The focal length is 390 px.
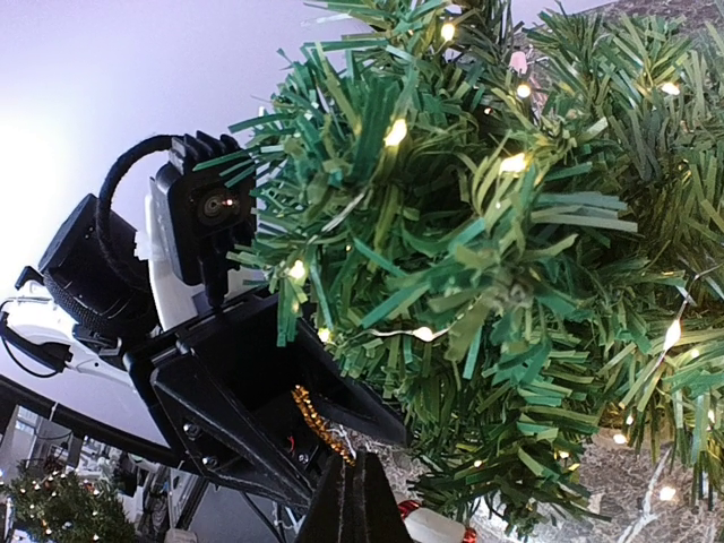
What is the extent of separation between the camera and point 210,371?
0.139m

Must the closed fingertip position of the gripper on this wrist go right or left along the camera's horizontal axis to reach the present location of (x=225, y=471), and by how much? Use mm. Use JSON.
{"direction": "left", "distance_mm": 55}

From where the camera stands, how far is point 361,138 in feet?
0.233

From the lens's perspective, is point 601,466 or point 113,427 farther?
point 113,427

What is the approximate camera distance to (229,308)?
17.2 centimetres

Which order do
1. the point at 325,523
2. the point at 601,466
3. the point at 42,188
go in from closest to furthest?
the point at 325,523, the point at 601,466, the point at 42,188

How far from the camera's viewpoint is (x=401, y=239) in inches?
3.12

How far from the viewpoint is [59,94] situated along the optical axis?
49.3cm

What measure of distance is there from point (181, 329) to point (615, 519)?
284 millimetres

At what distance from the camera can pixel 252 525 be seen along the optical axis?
1.665 feet

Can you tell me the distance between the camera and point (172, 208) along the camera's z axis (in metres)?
0.123

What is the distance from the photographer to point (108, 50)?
0.515 meters

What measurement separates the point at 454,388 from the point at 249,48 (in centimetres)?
72.5

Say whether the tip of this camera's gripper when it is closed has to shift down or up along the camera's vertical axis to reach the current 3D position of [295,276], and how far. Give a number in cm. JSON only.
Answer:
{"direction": "up", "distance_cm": 5.1}

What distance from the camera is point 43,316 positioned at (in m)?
0.308

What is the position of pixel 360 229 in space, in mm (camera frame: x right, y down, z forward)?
(2, -9, 79)

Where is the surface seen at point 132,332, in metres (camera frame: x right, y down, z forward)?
(-0.133, 0.036, 0.208)

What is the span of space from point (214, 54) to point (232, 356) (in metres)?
0.646

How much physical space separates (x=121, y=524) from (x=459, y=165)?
0.806 m

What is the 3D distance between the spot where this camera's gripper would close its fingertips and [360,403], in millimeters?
60

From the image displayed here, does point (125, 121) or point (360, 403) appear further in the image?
point (125, 121)

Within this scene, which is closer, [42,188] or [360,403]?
[360,403]

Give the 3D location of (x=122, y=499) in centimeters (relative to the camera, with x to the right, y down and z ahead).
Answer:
(-77.9, 77.2, 100.1)

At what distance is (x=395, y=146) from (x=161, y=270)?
0.430 ft

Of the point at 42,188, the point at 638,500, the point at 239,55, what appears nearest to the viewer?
the point at 638,500

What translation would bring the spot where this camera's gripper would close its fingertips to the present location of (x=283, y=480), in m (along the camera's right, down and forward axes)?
(-0.023, 0.017, 0.021)

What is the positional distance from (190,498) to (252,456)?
2.824 feet
